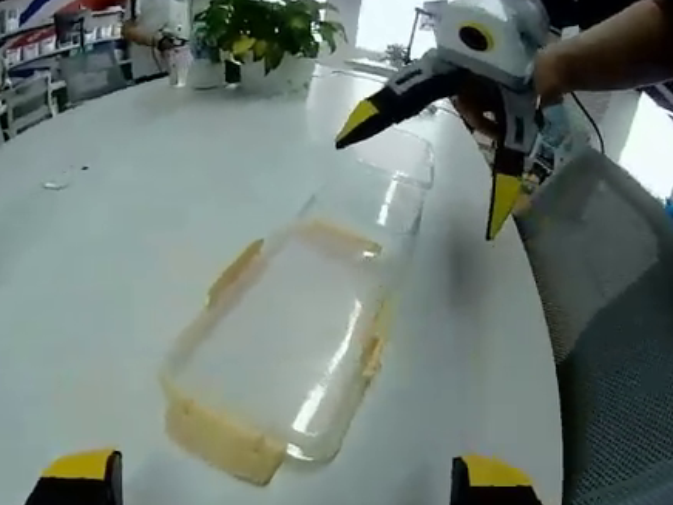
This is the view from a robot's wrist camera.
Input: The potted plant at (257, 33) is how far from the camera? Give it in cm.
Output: Estimated at 64.5 cm.
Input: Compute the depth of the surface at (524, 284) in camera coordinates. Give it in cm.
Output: That's 29.6 cm.
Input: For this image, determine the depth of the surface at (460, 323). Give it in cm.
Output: 23.6 cm, roughly.
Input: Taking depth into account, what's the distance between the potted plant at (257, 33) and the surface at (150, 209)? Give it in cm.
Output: 60.6 cm or so.
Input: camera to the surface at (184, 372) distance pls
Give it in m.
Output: The depth is 0.164 m.
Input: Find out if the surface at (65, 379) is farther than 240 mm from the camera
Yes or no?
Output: No.
